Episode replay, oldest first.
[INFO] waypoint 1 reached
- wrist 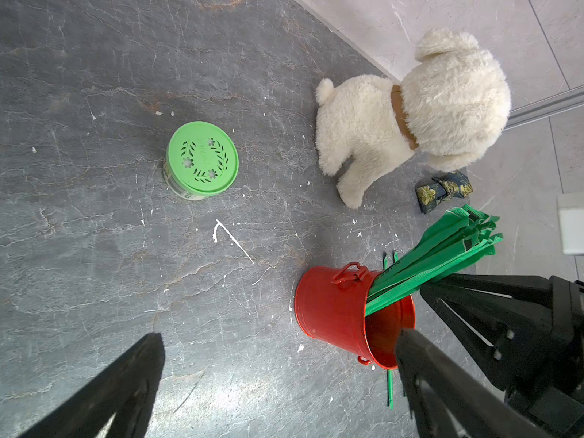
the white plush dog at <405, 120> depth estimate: 31cm
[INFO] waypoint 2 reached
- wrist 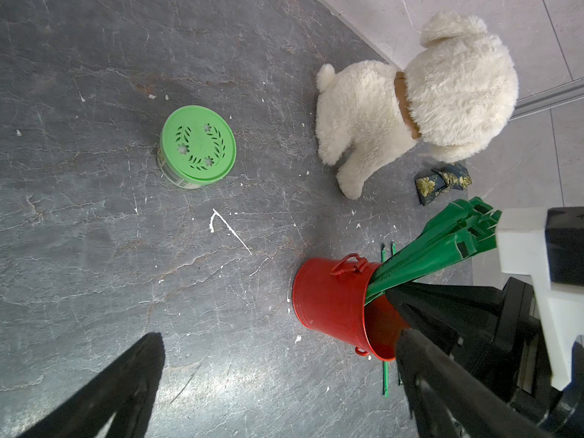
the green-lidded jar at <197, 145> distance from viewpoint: 22cm
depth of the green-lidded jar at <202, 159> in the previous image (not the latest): 23cm
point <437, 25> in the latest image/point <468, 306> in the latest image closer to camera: point <468, 306> in the latest image
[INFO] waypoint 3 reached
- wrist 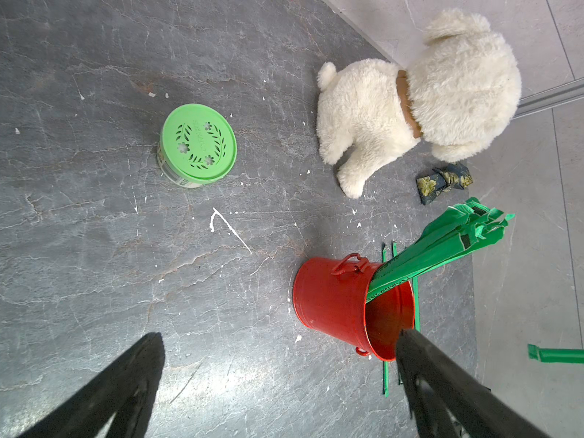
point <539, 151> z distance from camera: 69cm
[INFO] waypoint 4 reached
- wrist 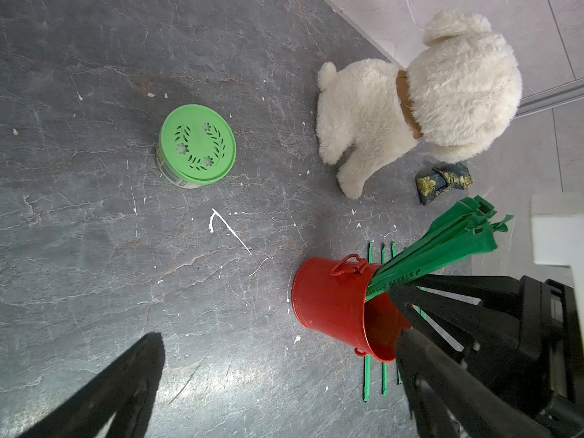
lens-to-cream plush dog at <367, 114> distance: 32cm
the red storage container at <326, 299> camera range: 28cm
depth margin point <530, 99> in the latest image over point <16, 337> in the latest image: 51cm
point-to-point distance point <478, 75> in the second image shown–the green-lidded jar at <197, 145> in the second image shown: 29cm
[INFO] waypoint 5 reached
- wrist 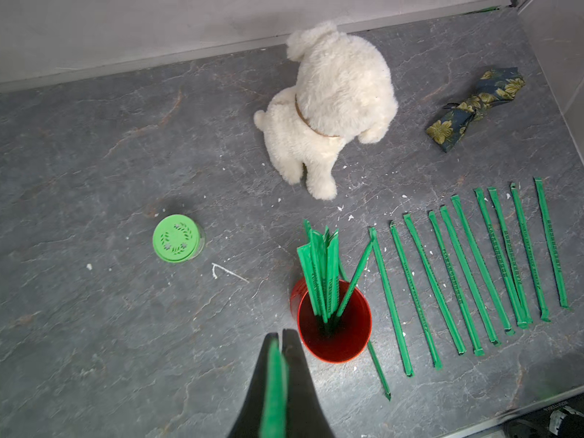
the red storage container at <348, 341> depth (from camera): 33cm
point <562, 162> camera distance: 52cm
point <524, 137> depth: 52cm
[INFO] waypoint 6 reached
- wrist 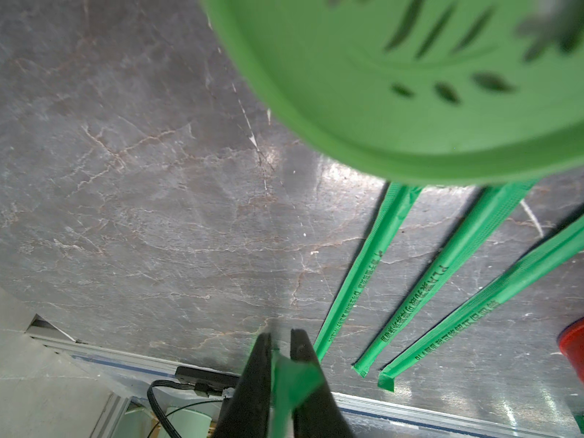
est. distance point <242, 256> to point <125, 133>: 8cm
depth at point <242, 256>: 15cm
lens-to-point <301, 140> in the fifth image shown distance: 35cm
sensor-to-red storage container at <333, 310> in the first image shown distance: 28cm
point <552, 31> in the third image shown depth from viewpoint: 50cm
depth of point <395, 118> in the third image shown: 31cm
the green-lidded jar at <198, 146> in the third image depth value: 21cm
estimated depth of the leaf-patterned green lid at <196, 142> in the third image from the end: 21cm
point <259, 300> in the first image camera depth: 30cm
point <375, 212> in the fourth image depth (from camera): 45cm
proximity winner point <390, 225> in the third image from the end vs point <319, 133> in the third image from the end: point <319, 133> in the third image from the end
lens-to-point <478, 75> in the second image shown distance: 25cm
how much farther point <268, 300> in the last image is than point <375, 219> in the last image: 6cm
